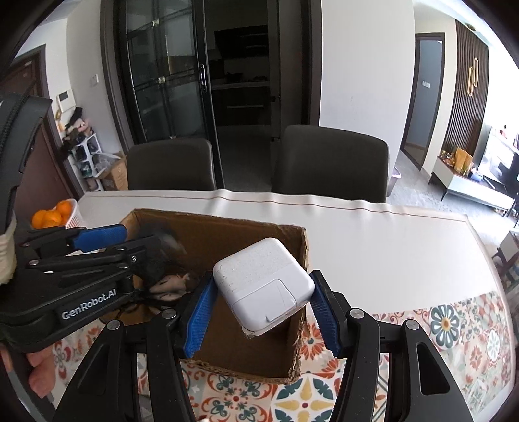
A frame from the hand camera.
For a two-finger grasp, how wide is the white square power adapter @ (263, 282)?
Approximately 0.043 metres.
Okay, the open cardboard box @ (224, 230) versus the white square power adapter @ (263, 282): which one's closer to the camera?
That would be the white square power adapter.
